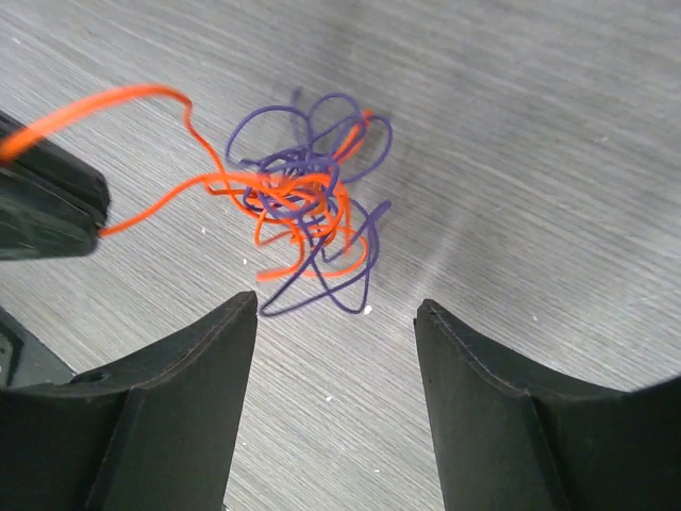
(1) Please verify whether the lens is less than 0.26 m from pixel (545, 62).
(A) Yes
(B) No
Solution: A
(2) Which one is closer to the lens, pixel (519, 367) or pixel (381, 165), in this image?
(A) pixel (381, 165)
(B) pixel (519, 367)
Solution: B
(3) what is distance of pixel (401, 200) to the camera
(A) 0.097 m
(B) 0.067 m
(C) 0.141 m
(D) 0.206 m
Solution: D
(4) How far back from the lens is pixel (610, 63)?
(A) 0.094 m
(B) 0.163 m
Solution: B
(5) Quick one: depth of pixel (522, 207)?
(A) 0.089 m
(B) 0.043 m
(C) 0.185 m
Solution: C
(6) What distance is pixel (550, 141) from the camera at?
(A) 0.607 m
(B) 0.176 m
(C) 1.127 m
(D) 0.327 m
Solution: B
